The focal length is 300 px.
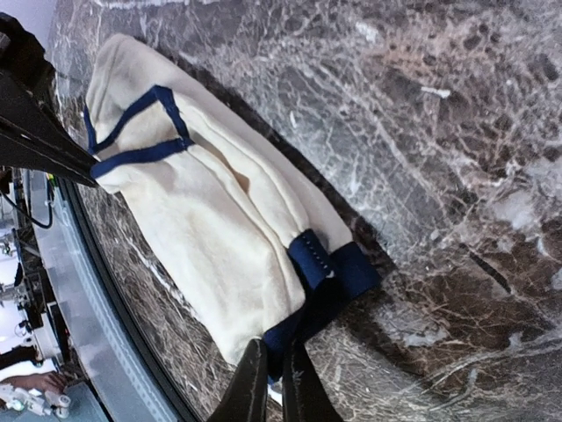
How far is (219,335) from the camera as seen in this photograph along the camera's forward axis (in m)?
0.110

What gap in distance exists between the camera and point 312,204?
95 millimetres

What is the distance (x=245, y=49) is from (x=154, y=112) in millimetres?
53

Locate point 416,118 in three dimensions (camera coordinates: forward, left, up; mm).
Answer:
(77, -41, 26)

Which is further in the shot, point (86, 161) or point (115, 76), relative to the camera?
point (115, 76)

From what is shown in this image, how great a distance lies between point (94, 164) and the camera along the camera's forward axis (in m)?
0.139

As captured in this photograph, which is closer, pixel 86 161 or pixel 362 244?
pixel 362 244

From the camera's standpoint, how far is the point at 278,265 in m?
0.092

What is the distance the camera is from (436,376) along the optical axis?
3.21 inches

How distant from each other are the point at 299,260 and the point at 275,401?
1.61 inches

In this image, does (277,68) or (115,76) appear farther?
(115,76)

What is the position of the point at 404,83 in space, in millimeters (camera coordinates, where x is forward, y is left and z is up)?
(77, -38, 37)

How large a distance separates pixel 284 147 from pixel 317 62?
0.033 metres

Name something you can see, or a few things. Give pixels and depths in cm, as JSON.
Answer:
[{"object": "dark waistband", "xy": [329, 265], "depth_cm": 8.5}, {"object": "underwear", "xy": [212, 220], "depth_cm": 10.7}]

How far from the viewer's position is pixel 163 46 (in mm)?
148

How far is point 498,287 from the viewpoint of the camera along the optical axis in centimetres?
6.7

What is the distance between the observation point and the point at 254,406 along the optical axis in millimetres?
61

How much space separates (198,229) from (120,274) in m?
0.171
